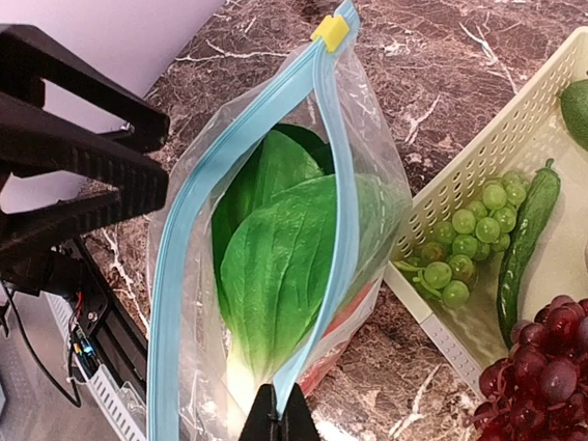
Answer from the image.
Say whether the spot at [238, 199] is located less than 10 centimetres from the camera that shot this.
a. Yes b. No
b. No
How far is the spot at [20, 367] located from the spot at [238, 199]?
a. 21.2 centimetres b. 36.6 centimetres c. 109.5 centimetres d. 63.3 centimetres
d. 63.3 centimetres
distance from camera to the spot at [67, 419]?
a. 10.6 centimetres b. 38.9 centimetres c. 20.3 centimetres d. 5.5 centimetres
b. 38.9 centimetres
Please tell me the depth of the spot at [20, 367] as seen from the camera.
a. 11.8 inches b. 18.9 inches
b. 18.9 inches
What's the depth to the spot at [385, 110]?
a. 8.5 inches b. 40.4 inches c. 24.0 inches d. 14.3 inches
d. 14.3 inches
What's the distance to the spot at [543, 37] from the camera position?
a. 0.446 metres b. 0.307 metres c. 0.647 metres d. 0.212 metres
b. 0.307 metres
